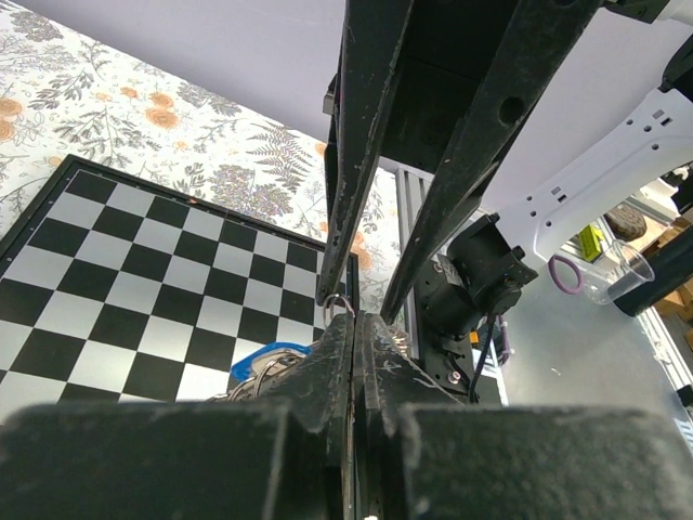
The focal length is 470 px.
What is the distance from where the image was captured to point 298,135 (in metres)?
0.715

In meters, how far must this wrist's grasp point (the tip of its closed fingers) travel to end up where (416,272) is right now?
0.025

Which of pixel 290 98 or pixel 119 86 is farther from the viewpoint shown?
pixel 290 98

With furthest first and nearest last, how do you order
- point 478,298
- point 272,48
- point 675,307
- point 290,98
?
point 675,307 → point 290,98 → point 272,48 → point 478,298

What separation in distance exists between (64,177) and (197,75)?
323 millimetres

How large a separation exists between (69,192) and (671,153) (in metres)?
0.541

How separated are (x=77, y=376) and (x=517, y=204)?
414mm

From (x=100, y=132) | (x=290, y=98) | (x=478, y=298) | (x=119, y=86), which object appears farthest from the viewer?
(x=290, y=98)

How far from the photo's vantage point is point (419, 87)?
0.522ft

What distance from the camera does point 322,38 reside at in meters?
0.654

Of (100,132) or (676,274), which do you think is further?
(676,274)

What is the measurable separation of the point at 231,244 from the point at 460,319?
0.872 ft

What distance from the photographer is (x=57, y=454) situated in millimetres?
32

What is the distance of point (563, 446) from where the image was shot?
0.030 meters

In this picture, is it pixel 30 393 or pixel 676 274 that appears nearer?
pixel 30 393

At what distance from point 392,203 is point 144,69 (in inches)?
15.50

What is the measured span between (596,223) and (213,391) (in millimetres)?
923

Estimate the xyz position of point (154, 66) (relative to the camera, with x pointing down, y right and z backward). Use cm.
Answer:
(-28.1, -27.9, -68.9)

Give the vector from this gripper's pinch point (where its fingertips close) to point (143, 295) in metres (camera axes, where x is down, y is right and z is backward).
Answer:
(0.009, -0.175, -0.248)

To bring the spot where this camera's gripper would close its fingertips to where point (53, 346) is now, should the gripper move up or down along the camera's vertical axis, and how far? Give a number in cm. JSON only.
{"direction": "down", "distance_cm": 4.1}

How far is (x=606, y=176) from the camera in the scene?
0.423 m

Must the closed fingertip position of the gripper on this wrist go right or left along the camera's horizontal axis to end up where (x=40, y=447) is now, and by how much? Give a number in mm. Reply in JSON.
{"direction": "left", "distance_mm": 25}

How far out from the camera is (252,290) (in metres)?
0.453

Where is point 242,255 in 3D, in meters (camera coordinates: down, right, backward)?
(-0.005, -0.105, -0.476)

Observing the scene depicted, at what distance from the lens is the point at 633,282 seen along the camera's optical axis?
2.519 feet

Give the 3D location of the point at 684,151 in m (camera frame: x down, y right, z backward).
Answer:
(-0.095, 0.294, -0.389)

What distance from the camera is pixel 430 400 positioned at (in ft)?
0.246
